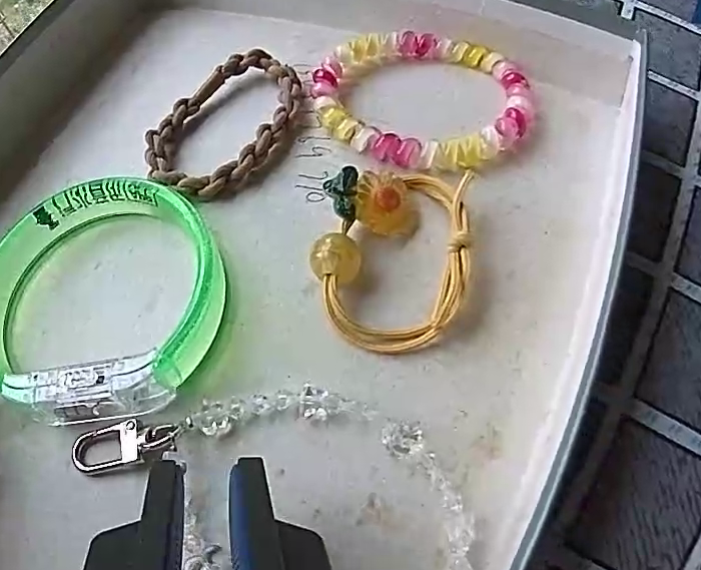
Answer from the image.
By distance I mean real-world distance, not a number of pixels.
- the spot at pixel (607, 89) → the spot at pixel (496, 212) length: 67 millimeters
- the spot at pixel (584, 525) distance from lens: 136 millimeters
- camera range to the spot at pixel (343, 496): 140 millimeters
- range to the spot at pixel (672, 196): 181 millimeters
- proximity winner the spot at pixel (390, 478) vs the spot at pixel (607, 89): the spot at pixel (390, 478)
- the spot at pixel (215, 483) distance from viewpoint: 142 millimeters
